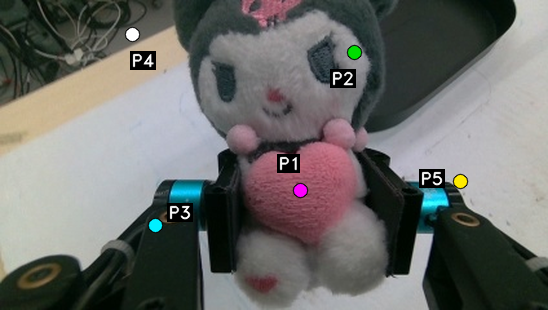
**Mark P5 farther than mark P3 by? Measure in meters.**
Approximately 0.182 meters

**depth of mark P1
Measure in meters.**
Approximately 0.063 meters

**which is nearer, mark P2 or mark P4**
Mark P2

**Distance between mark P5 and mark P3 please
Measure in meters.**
Approximately 0.267 meters

